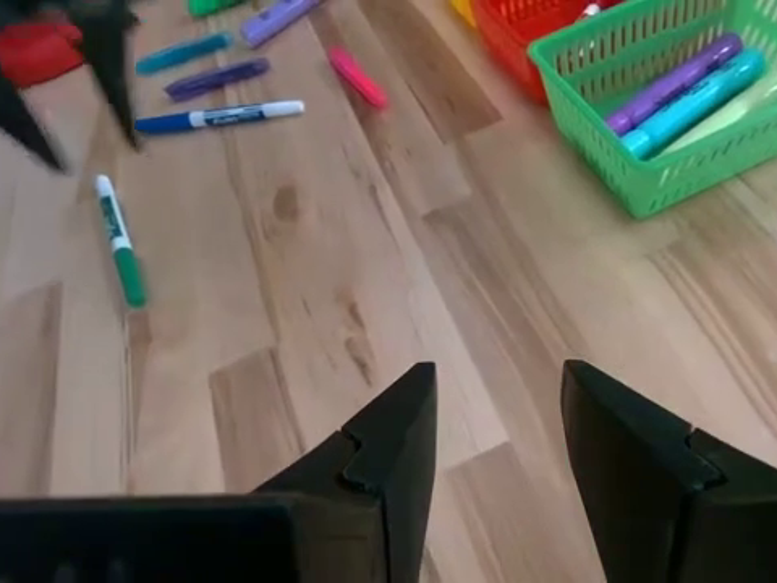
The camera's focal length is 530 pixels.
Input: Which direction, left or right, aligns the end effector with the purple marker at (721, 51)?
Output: Right, as far as I can tell.
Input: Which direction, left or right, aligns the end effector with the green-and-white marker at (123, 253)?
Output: Left, as far as I can tell.
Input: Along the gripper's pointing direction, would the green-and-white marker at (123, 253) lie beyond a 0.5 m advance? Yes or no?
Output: No
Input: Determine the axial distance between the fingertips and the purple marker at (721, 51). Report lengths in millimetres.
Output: Roughly 248 mm.
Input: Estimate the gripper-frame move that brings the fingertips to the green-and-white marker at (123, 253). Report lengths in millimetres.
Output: You'd move 221 mm left, 38 mm down and 222 mm forward.
